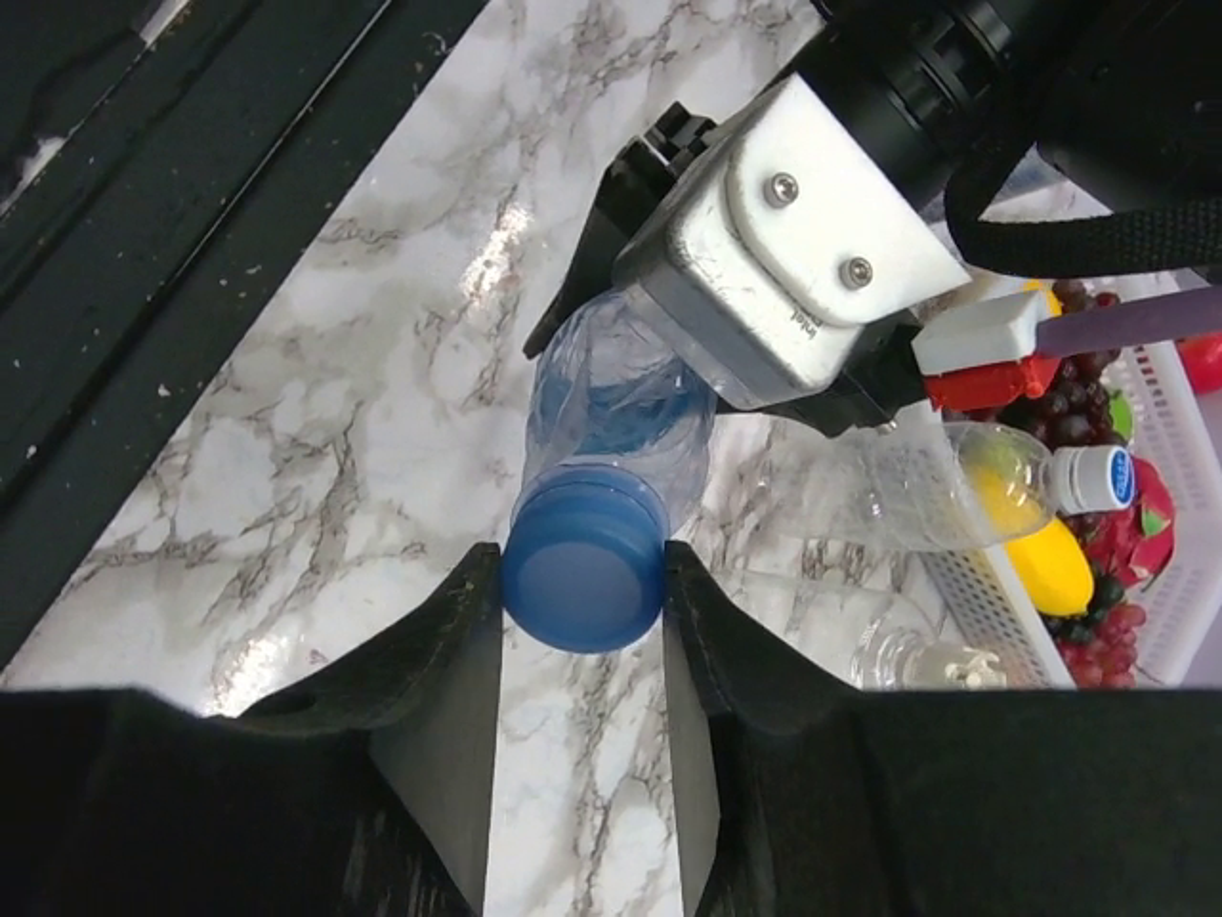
**Question:** In the sentence 'the bottle near (x=961, y=486) is ___ than the pale whitish cap near (x=1093, y=478)', which word makes the sentence true, smaller or bigger?
**Answer:** bigger

**Question:** Would someone be mistaken to describe the bottle near (x=961, y=486) as bigger than the pale whitish cap near (x=1093, y=478)?
**Answer:** no

**Question:** Rebuilding this photo as paper cutout layers, should the pale whitish cap near (x=1093, y=478) be placed behind the plain blue cap near (x=583, y=568)?
**Answer:** yes

**Question:** If a robot cleared objects in order of distance from the camera, nearest first, would the pale whitish cap near (x=1093, y=478) be cleared before the plain blue cap near (x=583, y=568)?
**Answer:** no

**Question:** In the camera image, the plain blue cap near (x=583, y=568) is absent from which side of the pale whitish cap near (x=1093, y=478): left or right?
**Answer:** right

**Question:** Would pushing the bottle near (x=961, y=486) away from the plain blue cap near (x=583, y=568) send it rightward in this image?
**Answer:** yes

